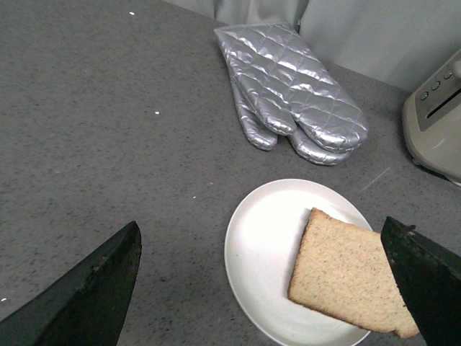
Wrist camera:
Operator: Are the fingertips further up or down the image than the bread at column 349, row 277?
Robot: up
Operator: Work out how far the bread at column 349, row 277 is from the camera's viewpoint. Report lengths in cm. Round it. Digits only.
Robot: 31
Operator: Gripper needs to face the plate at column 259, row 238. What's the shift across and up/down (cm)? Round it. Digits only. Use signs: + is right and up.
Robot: [2, -16]
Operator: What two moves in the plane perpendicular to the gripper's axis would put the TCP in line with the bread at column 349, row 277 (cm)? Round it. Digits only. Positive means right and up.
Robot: [12, -18]
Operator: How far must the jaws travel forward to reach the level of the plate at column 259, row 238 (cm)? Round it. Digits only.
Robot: 17
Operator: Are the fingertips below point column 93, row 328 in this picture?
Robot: no
